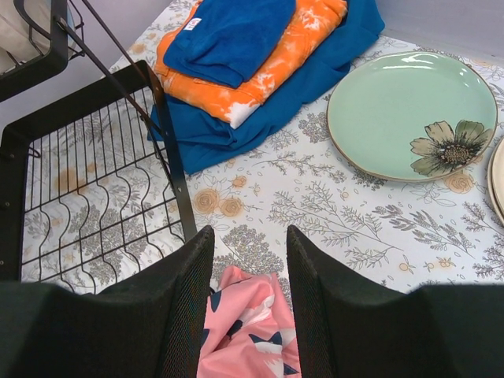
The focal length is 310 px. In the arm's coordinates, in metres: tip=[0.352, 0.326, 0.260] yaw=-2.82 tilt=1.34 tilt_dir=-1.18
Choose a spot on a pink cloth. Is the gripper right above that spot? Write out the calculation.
Pink cloth: at (249, 340)
Spot straight below the gripper: (307, 297)
Gap right in the image ≈ -0.047 m
Gap up in the image ≈ -0.046 m
Image right, in the arm's axes = (cos(yaw), sin(yaw)) = (cos(-2.82), sin(-2.82)) = (-0.949, -0.316)
Image up, in the arm's axes = (-sin(yaw), cos(yaw)) = (0.316, -0.949)
Move = gap right · image right + gap up · image up = -0.047 · (-0.949, -0.316) + (-0.046) · (0.316, -0.949) = (0.030, 0.059) m
New position = tip + move = (0.352, 0.326) + (0.030, 0.059) = (0.382, 0.385) m
Length of the move = √(0.030² + 0.059²) = 0.066 m
Lined up (within 0.02 m)? 0.066 ≥ 0.02, so no
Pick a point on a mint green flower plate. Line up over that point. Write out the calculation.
Mint green flower plate: at (412, 116)
Spot straight below the gripper: (307, 297)
Gap right in the image ≈ 0.155 m
Gap up in the image ≈ 0.218 m
Image right, in the arm's axes = (cos(yaw), sin(yaw)) = (cos(-2.82), sin(-2.82)) = (-0.949, -0.316)
Image up, in the arm's axes = (-sin(yaw), cos(yaw)) = (0.316, -0.949)
Move = gap right · image right + gap up · image up = 0.155 · (-0.949, -0.316) + 0.218 · (0.316, -0.949) = (-0.078, -0.256) m
New position = tip + move = (0.352, 0.326) + (-0.078, -0.256) = (0.274, 0.070) m
Length of the move = √((-0.078)² + (-0.256)²) = 0.268 m
Already lined up (within 0.02 m)? 0.268 ≥ 0.02, so no
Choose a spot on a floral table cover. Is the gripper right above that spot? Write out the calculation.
Floral table cover: at (406, 235)
Spot straight below the gripper: (307, 297)
Gap right in the image ≈ 0.119 m
Gap up in the image ≈ 0.064 m
Image right, in the arm's axes = (cos(yaw), sin(yaw)) = (cos(-2.82), sin(-2.82)) = (-0.949, -0.316)
Image up, in the arm's axes = (-sin(yaw), cos(yaw)) = (0.316, -0.949)
Move = gap right · image right + gap up · image up = 0.119 · (-0.949, -0.316) + 0.064 · (0.316, -0.949) = (-0.093, -0.098) m
New position = tip + move = (0.352, 0.326) + (-0.093, -0.098) = (0.259, 0.228) m
Length of the move = √((-0.093)² + (-0.098)²) = 0.135 m
Lined up (within 0.02 m)? 0.135 ≥ 0.02, so no
